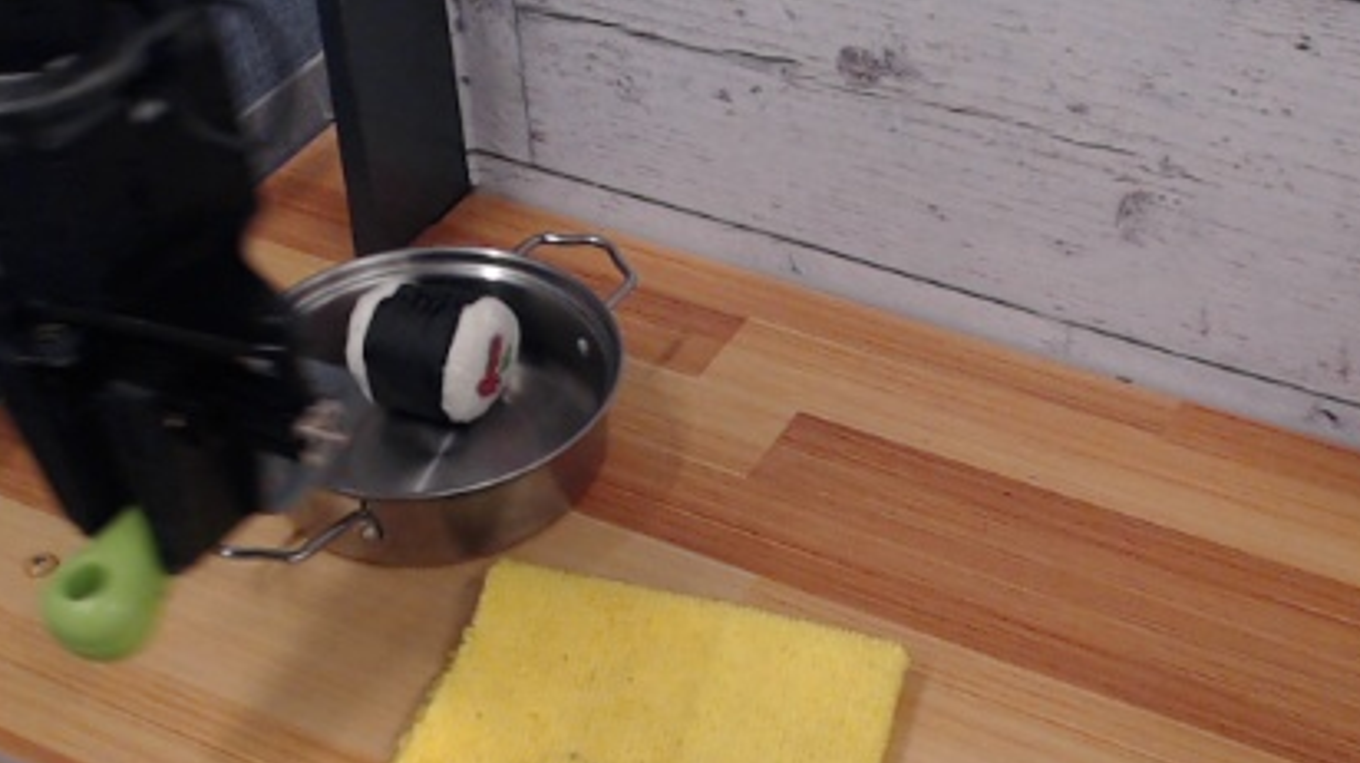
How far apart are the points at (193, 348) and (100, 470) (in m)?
0.053
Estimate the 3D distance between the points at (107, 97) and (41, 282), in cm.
4.5
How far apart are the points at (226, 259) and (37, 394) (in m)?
0.050
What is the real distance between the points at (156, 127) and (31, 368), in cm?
5.9
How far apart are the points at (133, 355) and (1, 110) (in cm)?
6.4
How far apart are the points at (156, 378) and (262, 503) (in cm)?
4.8
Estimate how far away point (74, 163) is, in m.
0.359
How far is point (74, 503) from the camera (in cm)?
42.2
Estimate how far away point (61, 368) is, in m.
0.406
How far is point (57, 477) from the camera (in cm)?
41.8
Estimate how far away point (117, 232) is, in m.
0.373
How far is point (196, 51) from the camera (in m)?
0.377
